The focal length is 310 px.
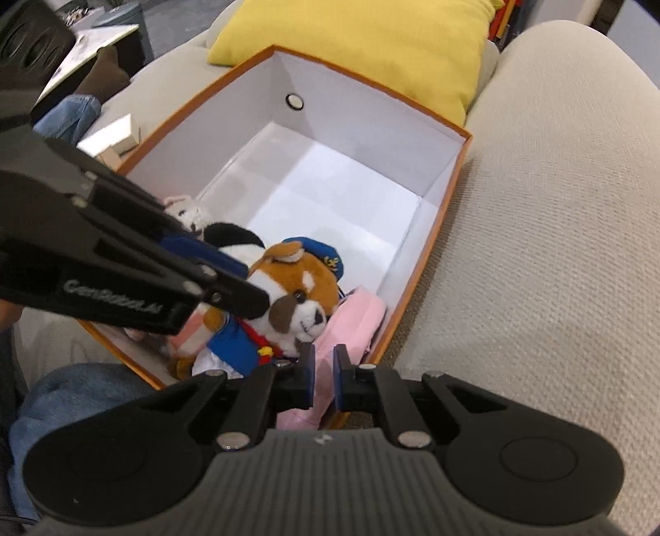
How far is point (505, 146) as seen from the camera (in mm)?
218

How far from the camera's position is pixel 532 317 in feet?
0.388

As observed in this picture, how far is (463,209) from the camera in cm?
22.5

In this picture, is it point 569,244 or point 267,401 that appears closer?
point 267,401

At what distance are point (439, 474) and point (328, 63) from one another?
1.017ft

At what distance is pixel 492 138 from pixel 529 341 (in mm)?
221

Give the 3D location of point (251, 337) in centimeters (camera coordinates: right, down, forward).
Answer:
(-4.5, 3.4, 17.3)

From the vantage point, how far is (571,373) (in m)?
0.085

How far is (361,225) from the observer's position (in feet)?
1.012

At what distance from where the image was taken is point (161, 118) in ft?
1.164

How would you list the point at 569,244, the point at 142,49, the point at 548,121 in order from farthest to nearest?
the point at 142,49 > the point at 548,121 > the point at 569,244

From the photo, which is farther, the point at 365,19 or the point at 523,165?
the point at 365,19

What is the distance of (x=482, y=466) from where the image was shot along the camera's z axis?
4.5 cm

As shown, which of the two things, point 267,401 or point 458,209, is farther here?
point 458,209

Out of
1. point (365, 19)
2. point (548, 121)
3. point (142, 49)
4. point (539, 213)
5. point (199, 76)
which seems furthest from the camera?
point (142, 49)

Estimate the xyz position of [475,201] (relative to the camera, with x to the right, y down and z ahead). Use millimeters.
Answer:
(115, -60, 218)

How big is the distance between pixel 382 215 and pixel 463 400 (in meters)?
0.262

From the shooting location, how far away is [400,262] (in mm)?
260

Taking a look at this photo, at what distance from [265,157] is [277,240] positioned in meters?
0.110

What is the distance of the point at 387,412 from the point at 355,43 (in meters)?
0.425

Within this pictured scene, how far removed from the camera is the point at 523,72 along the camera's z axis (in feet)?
0.837

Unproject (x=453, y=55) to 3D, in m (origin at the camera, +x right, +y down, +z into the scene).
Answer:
(0.167, -0.301, 0.311)

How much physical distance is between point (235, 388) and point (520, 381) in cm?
11.0
